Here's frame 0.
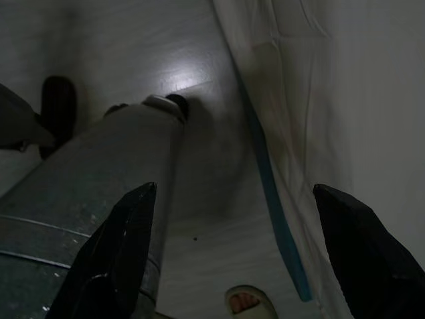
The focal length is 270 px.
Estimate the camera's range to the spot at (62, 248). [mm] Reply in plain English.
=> Its depth is about 99 mm.
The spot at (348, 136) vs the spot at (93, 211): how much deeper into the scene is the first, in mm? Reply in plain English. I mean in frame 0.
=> It's 59 mm deeper.
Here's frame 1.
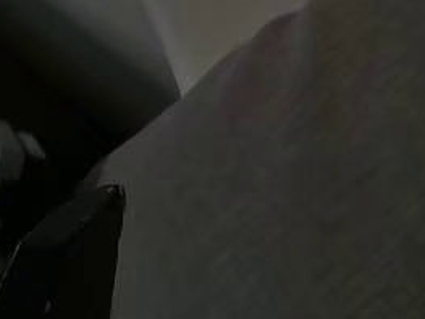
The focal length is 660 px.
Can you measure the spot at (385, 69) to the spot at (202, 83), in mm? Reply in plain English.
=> Roughly 96 mm in a straight line.
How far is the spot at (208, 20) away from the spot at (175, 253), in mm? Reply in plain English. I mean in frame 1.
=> I get 245 mm.
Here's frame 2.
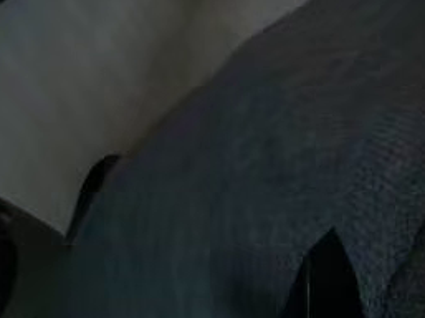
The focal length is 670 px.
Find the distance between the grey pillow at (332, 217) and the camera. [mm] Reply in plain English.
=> Depth: 100 mm.
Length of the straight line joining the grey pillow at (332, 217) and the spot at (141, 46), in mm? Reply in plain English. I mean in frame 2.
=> Around 562 mm.
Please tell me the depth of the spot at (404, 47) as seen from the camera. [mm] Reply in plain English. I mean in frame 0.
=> Approximately 153 mm.
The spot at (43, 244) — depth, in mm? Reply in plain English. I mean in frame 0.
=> Depth: 98 mm.
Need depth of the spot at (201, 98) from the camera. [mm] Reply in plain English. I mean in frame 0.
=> 570 mm from the camera.
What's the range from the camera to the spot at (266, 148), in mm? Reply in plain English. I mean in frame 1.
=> Estimated at 248 mm.
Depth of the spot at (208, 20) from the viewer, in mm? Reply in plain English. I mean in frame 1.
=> Roughly 461 mm.
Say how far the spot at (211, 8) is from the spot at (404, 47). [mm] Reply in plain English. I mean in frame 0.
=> About 450 mm apart.
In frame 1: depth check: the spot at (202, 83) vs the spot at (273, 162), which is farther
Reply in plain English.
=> That would be the spot at (202, 83).
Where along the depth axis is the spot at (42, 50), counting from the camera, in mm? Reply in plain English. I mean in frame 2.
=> It's roughly 677 mm from the lens.
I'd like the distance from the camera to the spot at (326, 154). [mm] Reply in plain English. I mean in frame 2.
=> Looks like 116 mm.
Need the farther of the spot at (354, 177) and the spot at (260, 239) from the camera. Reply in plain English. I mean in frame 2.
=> The spot at (260, 239) is the more distant one.
